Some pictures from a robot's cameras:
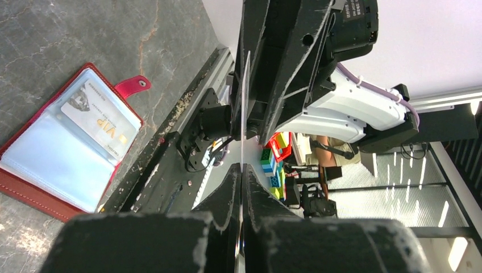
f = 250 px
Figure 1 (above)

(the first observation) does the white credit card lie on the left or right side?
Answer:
left
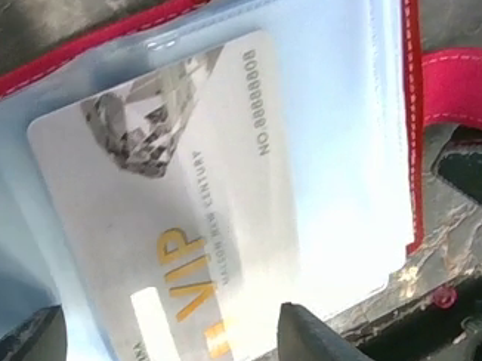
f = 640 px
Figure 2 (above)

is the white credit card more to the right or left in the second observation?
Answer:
left
